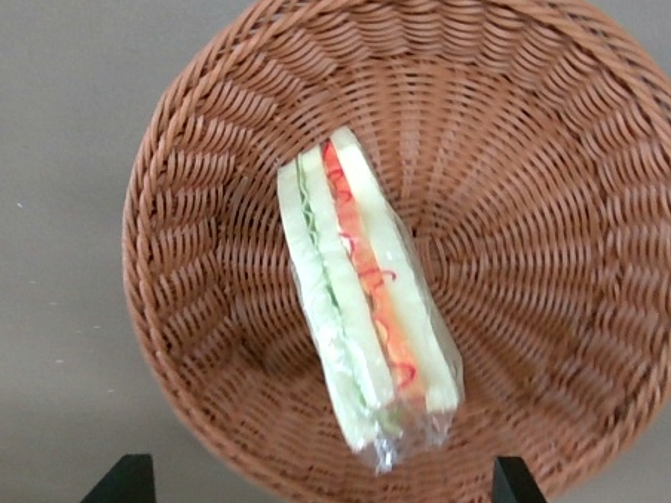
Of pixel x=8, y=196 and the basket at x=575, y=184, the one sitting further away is pixel x=8, y=196.
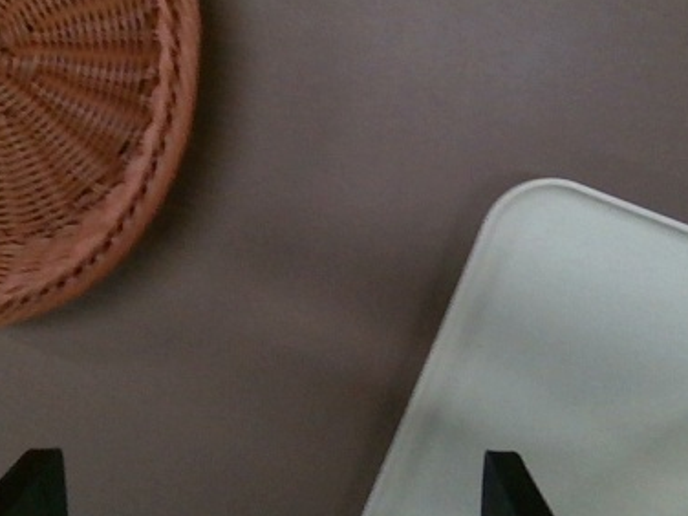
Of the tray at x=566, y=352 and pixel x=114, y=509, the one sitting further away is pixel x=114, y=509.
